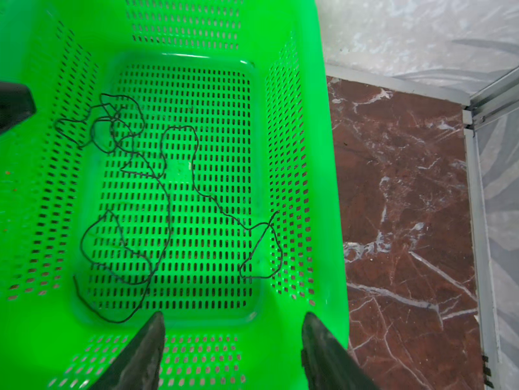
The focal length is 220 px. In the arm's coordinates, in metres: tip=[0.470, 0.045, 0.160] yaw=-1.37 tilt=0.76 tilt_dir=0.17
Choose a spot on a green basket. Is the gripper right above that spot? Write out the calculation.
Green basket: pixel (218, 65)
Spot straight below the gripper: (225, 289)
Offset right in the image ≈ -0.009 m
Offset up in the image ≈ 0.262 m
Image right, in the arm's axes = (cos(yaw), sin(yaw)) = (cos(-1.37), sin(-1.37)) = (0.199, -0.980)
Image up, in the arm's axes = (-sin(yaw), cos(yaw)) = (0.980, 0.199)
Move = offset right × image right + offset up × image up = -0.009 × (0.199, -0.980) + 0.262 × (0.980, 0.199) = (0.255, 0.061) m
New position = tip + move = (0.470, 0.045) + (0.255, 0.061) = (0.725, 0.106) m
Length of the move = √(0.255² + 0.061²) = 0.262 m
Lined up (within 0.02 m)? 0.262 ≥ 0.02, so no
